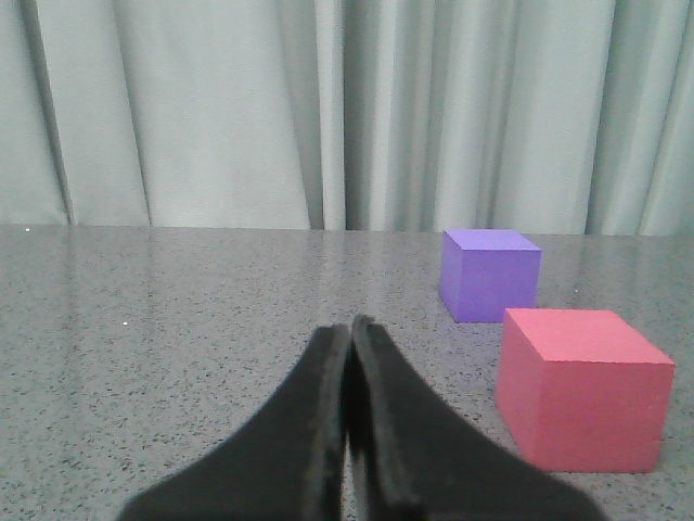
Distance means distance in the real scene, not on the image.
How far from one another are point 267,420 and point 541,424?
0.208 meters

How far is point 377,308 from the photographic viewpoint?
17.14 inches

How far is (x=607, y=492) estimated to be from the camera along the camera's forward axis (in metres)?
0.241

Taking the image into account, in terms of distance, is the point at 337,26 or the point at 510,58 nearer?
the point at 337,26

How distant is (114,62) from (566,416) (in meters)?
0.584

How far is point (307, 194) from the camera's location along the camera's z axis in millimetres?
678

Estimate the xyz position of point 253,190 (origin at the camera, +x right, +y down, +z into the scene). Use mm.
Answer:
(-117, -57, 657)

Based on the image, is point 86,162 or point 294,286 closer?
point 294,286

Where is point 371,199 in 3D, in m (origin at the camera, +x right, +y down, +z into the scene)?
(0.030, -0.047, 0.677)

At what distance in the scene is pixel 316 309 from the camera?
429mm

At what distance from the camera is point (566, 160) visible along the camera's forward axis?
2.156 ft

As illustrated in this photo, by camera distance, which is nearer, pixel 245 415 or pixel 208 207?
pixel 245 415

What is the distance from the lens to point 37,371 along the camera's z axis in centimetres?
32.8

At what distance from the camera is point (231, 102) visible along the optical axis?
2.056ft

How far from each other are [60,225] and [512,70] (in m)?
0.585

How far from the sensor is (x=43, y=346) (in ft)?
1.181

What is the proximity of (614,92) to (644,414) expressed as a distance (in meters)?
0.519

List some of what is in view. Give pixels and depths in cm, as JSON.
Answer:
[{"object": "pink-red cube", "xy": [580, 386], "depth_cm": 24.2}]
